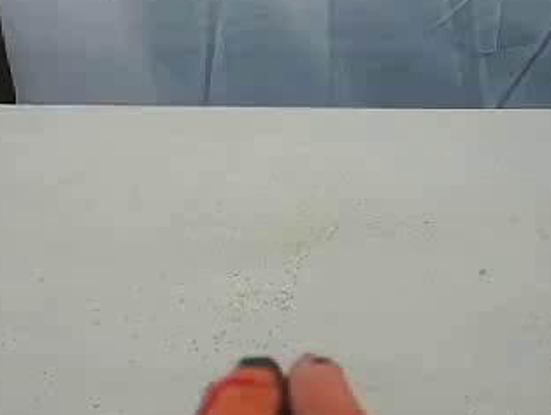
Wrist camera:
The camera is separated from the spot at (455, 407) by 0.398 m.
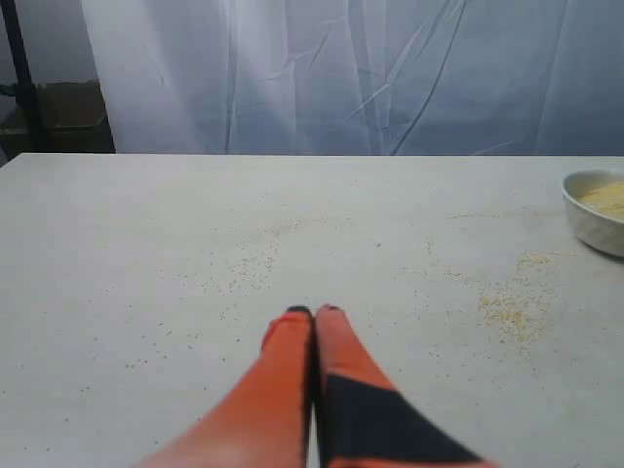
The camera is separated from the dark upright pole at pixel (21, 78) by 0.743 m.
